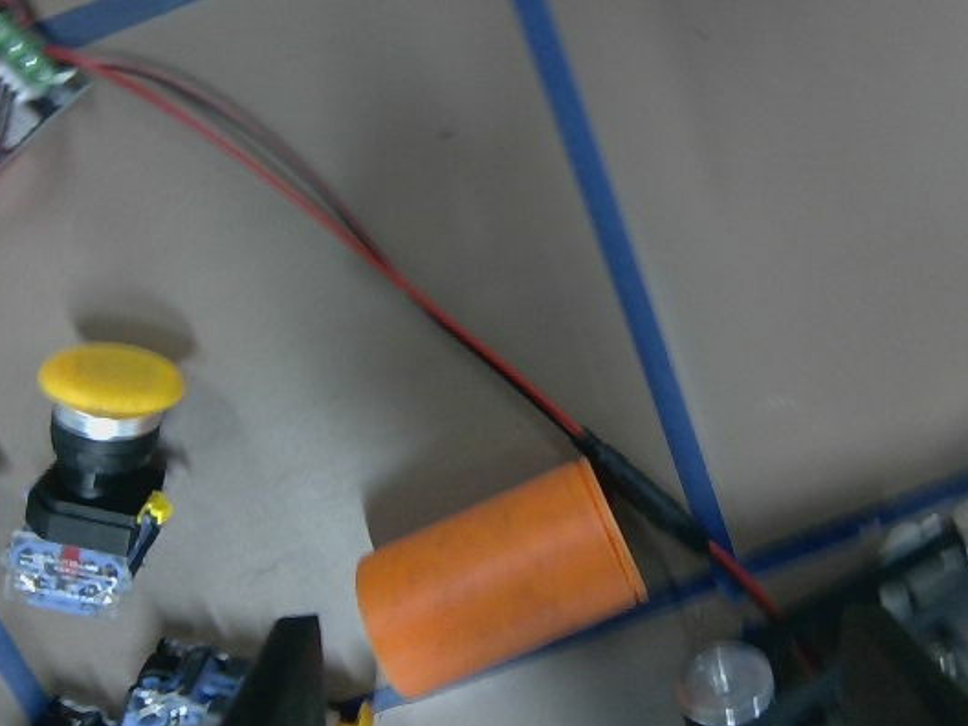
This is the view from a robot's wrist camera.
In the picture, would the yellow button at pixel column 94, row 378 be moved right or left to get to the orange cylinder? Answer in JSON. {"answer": "right"}
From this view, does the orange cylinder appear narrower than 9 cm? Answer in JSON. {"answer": true}
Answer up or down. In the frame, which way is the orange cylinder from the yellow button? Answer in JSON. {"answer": "down"}
